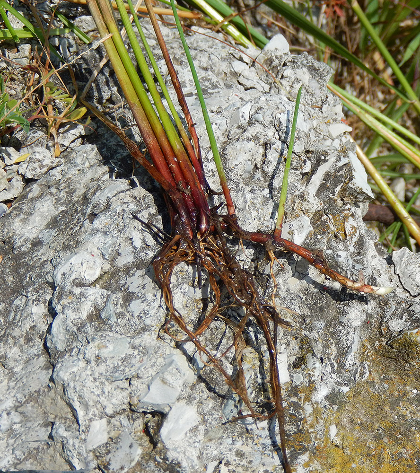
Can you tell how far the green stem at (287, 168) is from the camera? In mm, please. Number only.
237

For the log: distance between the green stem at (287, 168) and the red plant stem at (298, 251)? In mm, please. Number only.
38

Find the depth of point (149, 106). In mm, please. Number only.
229

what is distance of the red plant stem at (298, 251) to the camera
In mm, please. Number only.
230

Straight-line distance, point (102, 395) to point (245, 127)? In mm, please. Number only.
138

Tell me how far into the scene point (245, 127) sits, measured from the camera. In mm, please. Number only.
255

